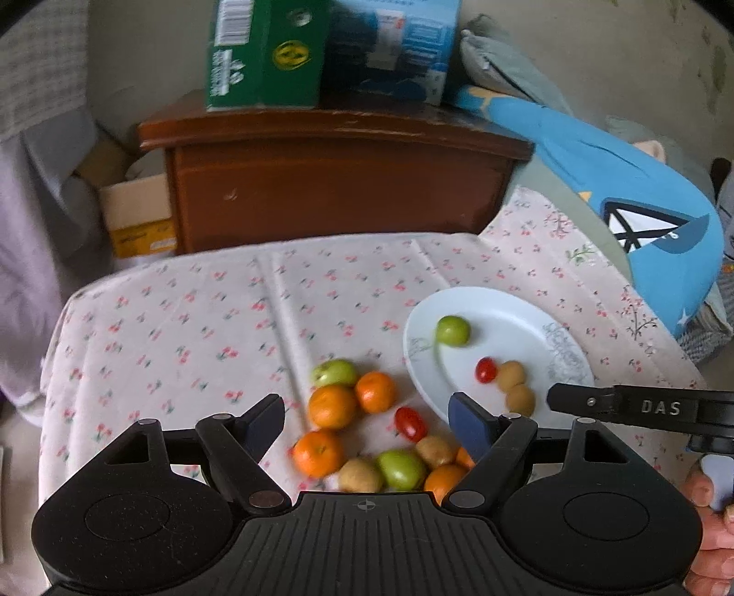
point x=623, y=411 distance from viewpoint (centimeters) = 12.5
more remote of point x=406, y=201 and point x=301, y=133 = point x=406, y=201
distance between point x=406, y=201 and point x=223, y=73 (centimeters) = 27.3
proximity winner point x=230, y=146 vs point x=407, y=269 = point x=230, y=146
farther object (point x=223, y=73 | point x=330, y=56) = point x=330, y=56
